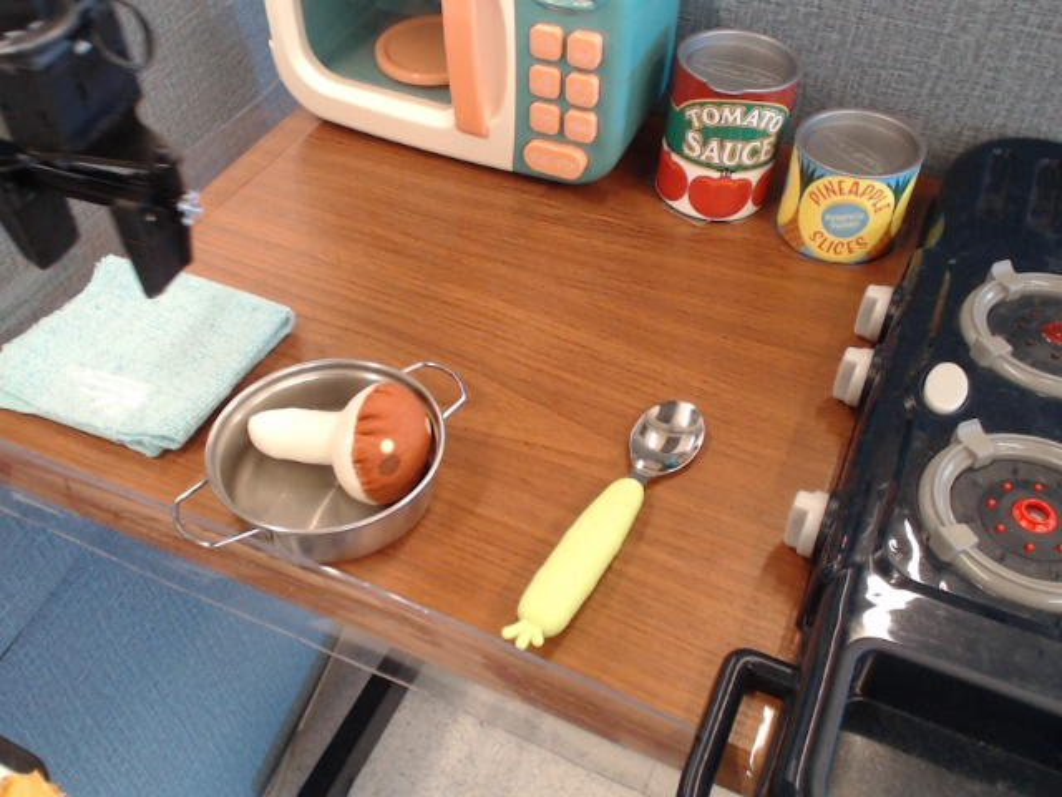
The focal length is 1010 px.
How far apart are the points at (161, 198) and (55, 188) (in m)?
0.050
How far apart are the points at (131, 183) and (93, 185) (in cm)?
2.2
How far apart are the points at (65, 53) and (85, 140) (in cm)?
3.2
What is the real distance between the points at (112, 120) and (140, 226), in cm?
4.4
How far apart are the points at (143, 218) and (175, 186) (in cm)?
1.7
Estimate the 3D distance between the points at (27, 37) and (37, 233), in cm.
10.2
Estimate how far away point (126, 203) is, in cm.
37.8
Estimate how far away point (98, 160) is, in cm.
37.1
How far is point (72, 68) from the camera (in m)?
0.361
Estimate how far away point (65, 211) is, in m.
0.432
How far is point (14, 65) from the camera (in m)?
0.348
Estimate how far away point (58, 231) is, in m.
0.432
